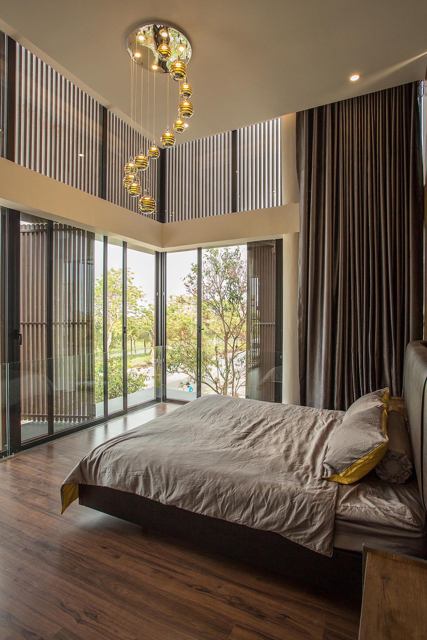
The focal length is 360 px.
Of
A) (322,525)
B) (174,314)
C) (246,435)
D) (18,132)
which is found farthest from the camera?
(174,314)

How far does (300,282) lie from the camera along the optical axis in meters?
3.96

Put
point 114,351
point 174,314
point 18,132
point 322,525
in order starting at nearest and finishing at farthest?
point 322,525, point 18,132, point 114,351, point 174,314

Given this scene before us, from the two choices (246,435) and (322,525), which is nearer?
(322,525)

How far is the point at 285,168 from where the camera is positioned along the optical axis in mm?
4147

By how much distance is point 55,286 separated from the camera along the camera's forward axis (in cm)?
372

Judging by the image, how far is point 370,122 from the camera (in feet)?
11.8

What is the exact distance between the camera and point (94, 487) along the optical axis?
2210mm

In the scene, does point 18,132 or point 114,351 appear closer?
point 18,132

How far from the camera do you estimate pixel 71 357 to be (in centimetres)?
381

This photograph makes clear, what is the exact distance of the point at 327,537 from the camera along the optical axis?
1.60 meters

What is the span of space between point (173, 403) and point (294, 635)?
3.89 meters

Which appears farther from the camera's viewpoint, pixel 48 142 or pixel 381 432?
pixel 48 142

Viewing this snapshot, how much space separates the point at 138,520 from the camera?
6.84 ft

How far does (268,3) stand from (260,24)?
5.9 inches

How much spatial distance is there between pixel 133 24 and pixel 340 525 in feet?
10.1

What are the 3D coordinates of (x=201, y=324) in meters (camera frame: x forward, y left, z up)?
(5.07, 0.18, -0.05)

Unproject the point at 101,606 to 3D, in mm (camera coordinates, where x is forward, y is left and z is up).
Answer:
(1624, 503, -1278)

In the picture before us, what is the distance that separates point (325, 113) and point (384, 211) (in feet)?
4.34

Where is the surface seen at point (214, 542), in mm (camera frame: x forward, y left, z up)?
(1879, -3, -1148)

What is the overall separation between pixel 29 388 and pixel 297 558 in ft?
9.07

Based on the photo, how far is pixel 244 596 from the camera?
1.71m

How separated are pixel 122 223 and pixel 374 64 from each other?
301cm
